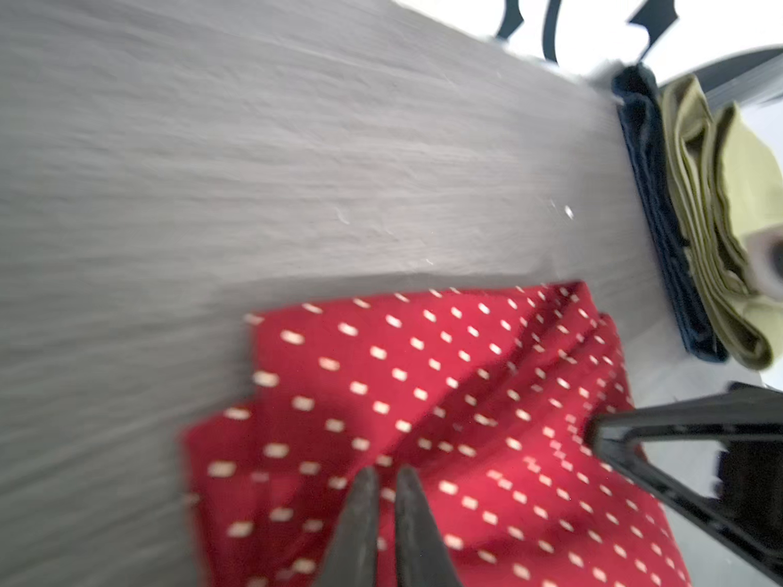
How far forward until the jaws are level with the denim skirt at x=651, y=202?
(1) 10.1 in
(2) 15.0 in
(1)
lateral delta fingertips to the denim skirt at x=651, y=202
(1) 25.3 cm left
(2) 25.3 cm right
(2)
